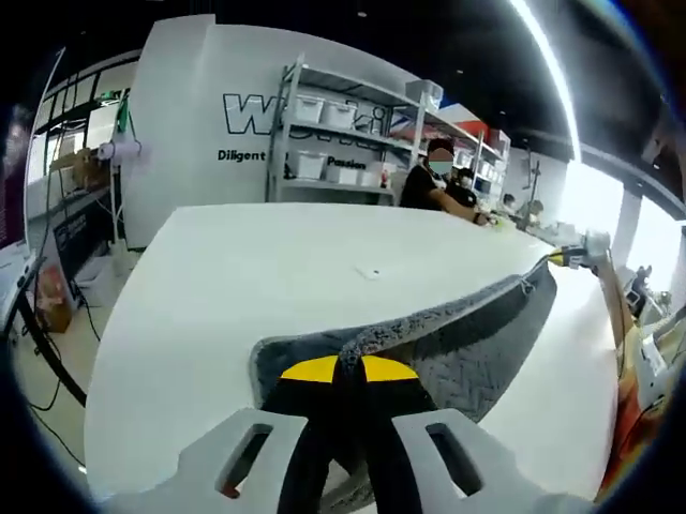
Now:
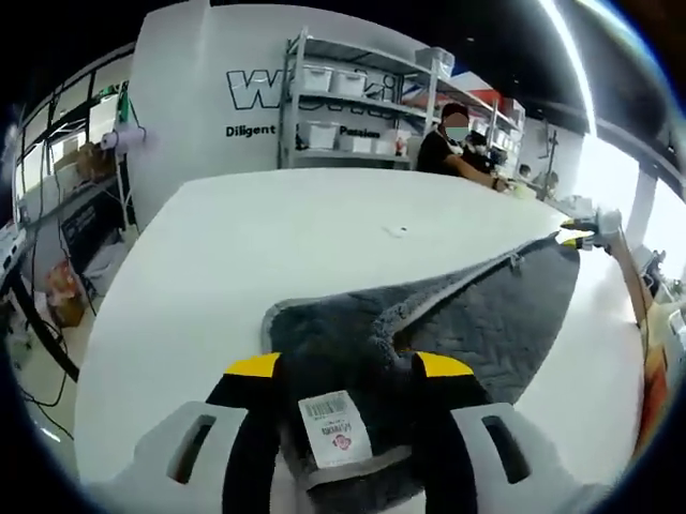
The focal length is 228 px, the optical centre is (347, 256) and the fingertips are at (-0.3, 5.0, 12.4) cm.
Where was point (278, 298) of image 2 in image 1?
[262, 335]
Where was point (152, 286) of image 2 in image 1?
[154, 314]
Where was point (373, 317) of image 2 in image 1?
[341, 350]
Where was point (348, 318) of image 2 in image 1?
[321, 353]
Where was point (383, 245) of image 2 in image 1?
[358, 285]
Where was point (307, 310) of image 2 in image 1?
[286, 345]
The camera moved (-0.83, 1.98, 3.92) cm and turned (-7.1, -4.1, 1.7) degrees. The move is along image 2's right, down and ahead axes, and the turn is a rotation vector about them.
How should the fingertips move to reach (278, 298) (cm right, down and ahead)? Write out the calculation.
Match in image 1: (262, 335)
Lens distortion: small
Corrected for the turn = (262, 335) rotated by (7.1, 4.1, -1.7) degrees = (284, 305)
Shift in y = 305 - 298 = 7 px, too small to triangulate
Depth ~ 22.2 cm
Right of the camera ~ -7.0 cm
Down from the camera ~ 4.2 cm
From the fingertips = (right, down, depth) - fingertips = (-7.0, 4.2, 22.2) - (-0.3, 5.0, 12.4) = (-6.7, -0.8, 9.8) cm
Would closing now pinch that exact spot? no
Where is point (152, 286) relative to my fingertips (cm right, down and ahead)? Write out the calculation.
Match in image 1: (154, 314)
Lens distortion: too large to triangulate
Depth ~ 20.1 cm
Right of the camera ~ -23.8 cm
Down from the camera ~ 3.6 cm
From the fingertips = (right, down, depth) - fingertips = (-23.8, 3.6, 20.1) - (-0.3, 5.0, 12.4) = (-23.5, -1.4, 7.7) cm
Would closing now pinch that exact spot? no
